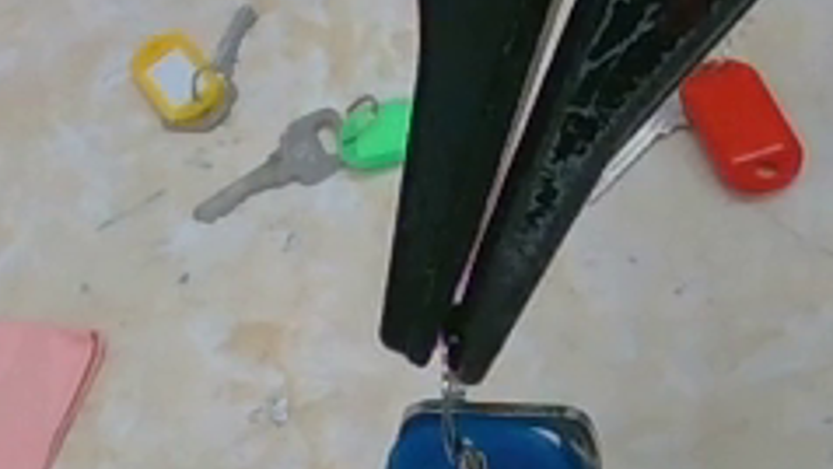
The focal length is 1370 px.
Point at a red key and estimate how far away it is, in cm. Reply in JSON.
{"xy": [747, 134], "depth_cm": 35.2}
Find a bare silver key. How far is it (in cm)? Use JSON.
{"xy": [302, 159], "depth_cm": 41.0}
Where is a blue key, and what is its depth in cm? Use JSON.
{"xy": [544, 467], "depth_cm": 16.8}
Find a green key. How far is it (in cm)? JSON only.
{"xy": [372, 141], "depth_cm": 40.1}
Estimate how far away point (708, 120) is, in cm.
35.8
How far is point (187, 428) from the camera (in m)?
0.38
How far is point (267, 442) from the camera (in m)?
0.36
